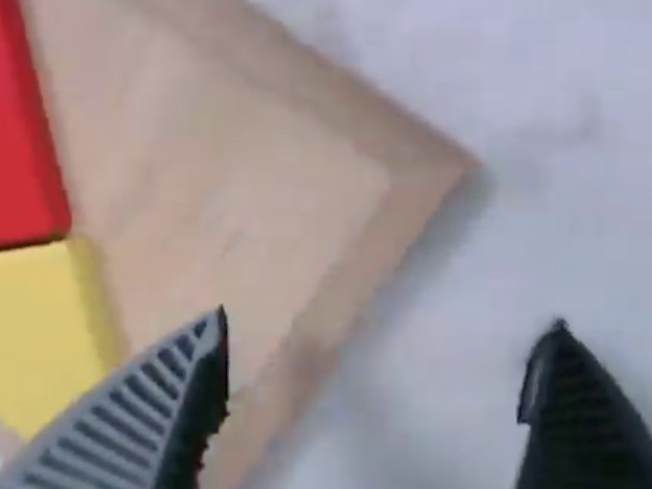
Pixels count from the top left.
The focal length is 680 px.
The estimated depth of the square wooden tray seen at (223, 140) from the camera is one hundred thirty-five millimetres.
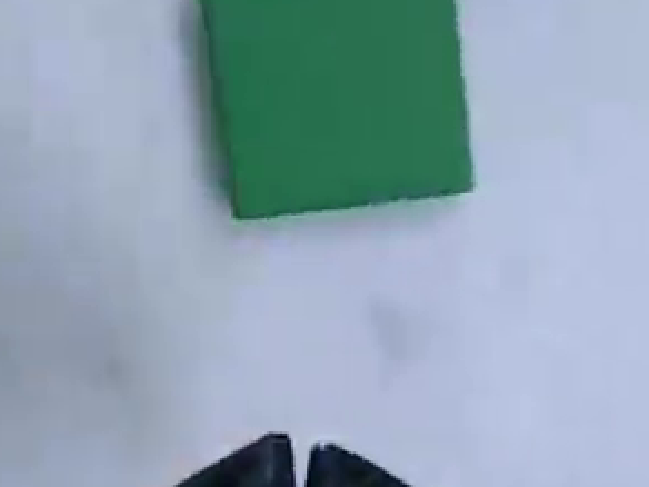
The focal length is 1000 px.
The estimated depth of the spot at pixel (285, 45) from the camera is one hundred forty-five millimetres.
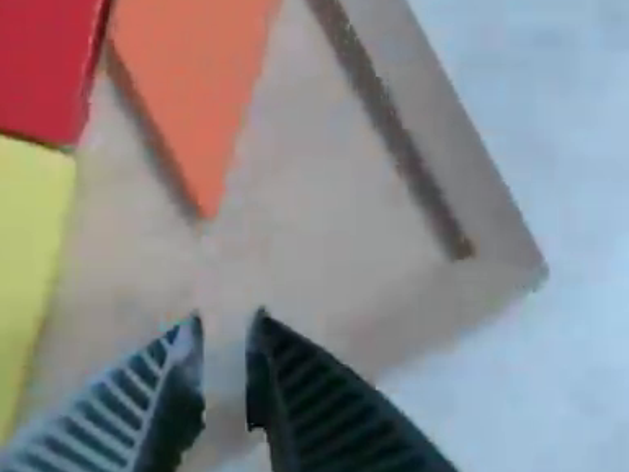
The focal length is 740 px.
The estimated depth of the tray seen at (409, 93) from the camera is one hundred twenty-nine millimetres.
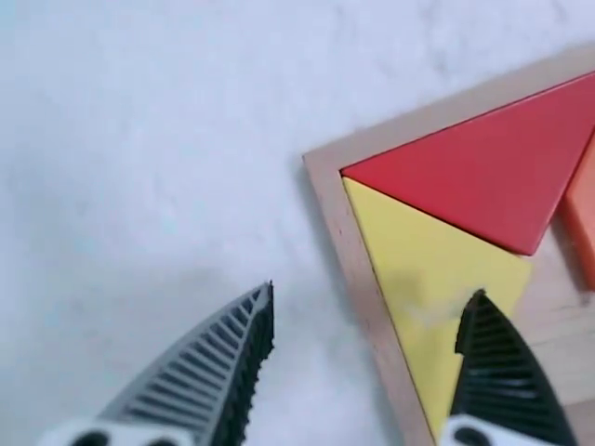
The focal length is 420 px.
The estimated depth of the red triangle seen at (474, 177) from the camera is one hundred thirty-five millimetres.
